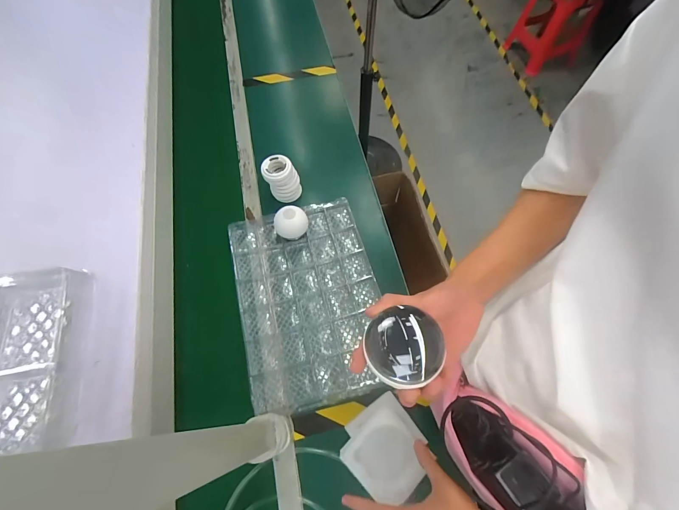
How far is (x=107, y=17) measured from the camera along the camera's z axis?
1.33m

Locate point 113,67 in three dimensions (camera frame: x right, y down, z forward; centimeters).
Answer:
(-96.9, -80.4, 142.4)

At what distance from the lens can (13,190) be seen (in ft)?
4.24

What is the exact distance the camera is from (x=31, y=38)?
3.985 ft

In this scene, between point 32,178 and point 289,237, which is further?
point 32,178

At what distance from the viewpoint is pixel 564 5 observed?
198.5cm

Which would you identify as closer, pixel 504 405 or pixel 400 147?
pixel 504 405

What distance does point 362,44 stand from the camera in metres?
2.39

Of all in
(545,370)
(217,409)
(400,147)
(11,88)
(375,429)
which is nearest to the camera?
(545,370)

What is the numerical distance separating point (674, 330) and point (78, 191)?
72.76 inches

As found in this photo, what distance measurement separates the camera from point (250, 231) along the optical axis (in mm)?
835

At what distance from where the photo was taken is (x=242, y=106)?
40.27 inches

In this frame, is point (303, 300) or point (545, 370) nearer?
point (545, 370)

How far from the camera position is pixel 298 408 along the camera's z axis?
24.92 inches

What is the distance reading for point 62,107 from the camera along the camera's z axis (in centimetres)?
135.8

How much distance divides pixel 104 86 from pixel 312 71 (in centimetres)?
97.3

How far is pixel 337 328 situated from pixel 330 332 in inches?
0.68

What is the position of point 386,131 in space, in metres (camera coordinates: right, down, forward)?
(0.290, -0.764, 2.053)

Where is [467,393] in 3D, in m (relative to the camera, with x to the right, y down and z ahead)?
(0.164, 0.178, 0.426)

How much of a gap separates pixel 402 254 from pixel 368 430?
107.5cm

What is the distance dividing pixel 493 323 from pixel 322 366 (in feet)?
1.19

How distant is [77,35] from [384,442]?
69.94 inches

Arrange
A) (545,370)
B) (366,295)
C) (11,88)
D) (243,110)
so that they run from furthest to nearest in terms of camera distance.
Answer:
(11,88) → (243,110) → (366,295) → (545,370)
